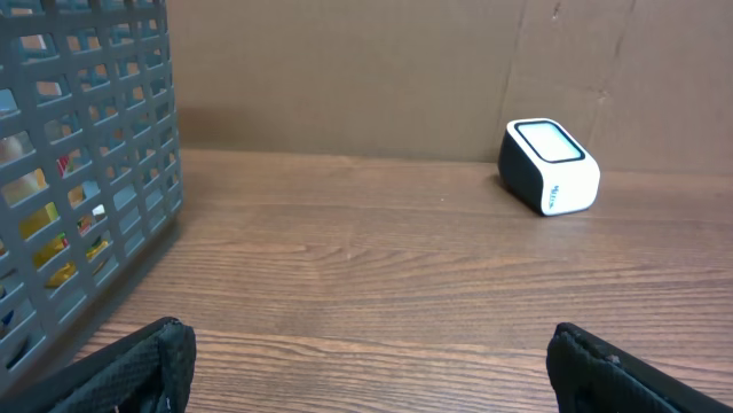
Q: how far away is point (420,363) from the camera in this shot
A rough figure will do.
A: 28cm
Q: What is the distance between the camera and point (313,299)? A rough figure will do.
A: 34cm
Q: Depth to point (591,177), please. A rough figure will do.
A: 47cm
